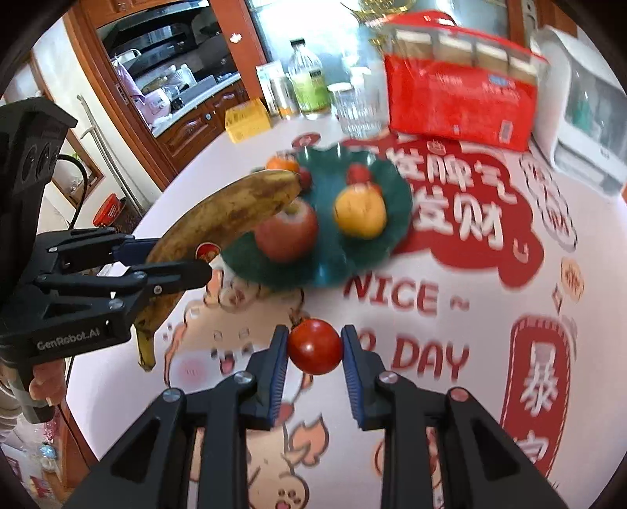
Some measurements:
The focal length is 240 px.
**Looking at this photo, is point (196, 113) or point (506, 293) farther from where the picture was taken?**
point (196, 113)

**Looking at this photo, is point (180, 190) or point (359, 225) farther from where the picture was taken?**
point (180, 190)

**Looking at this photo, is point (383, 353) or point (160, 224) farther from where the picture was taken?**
point (160, 224)

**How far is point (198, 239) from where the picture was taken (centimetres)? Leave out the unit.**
12.9

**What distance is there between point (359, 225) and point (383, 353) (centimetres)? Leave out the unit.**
11.9

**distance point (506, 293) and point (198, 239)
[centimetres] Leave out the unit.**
27.5

